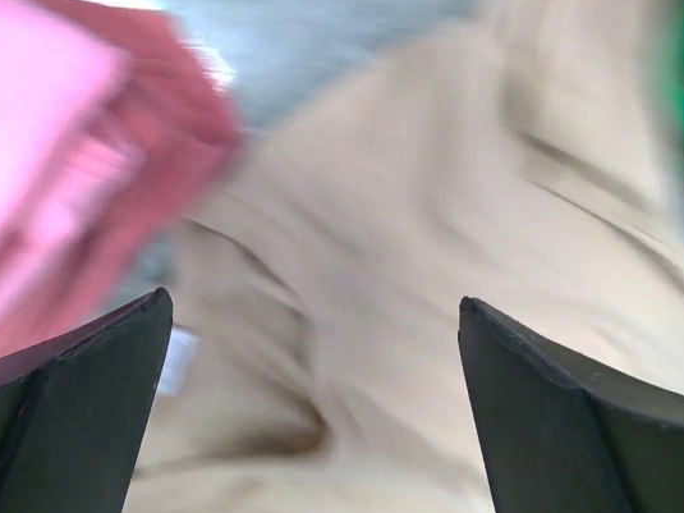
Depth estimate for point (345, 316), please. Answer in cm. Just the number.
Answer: 26.0
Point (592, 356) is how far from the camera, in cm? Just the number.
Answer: 32.1
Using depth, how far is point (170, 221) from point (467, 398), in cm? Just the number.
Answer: 19.6
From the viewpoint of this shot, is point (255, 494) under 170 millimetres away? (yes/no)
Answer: no
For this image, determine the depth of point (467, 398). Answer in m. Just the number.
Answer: 0.299
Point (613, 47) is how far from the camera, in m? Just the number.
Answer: 0.258
